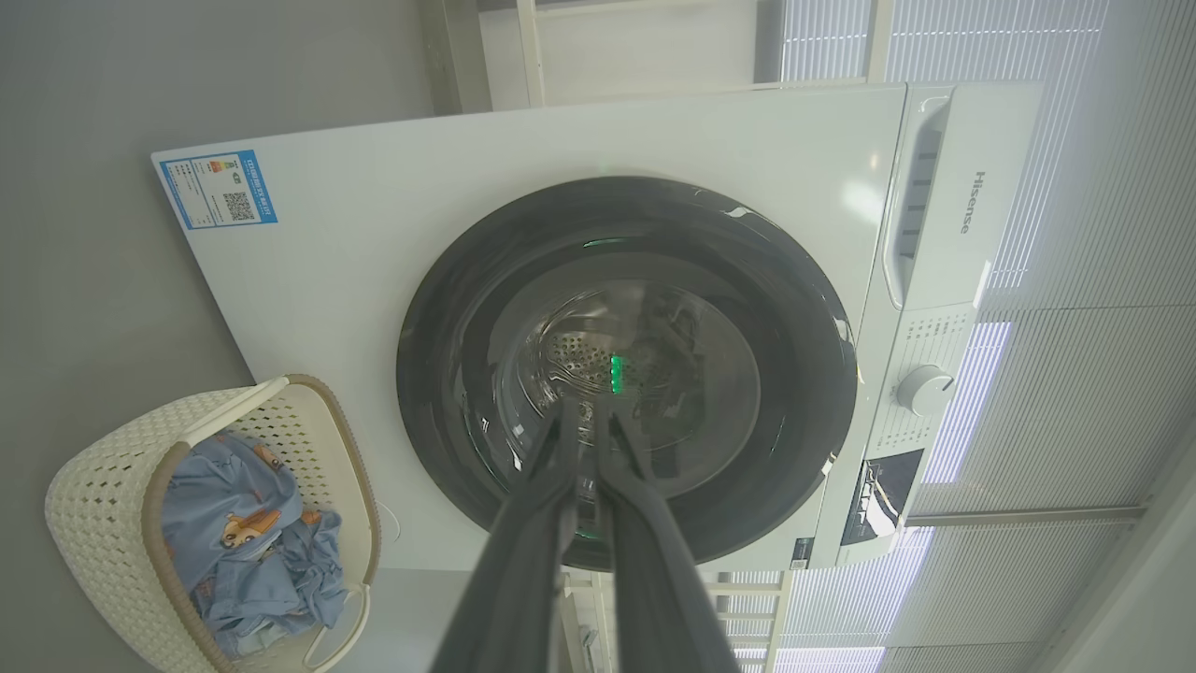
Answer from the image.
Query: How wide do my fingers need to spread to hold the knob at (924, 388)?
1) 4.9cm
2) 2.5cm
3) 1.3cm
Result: 1
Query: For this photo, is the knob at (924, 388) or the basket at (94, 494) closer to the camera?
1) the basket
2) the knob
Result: 1
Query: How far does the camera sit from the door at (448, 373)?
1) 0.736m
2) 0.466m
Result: 2
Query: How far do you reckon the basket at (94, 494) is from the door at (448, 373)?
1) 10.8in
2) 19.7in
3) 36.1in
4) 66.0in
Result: 1
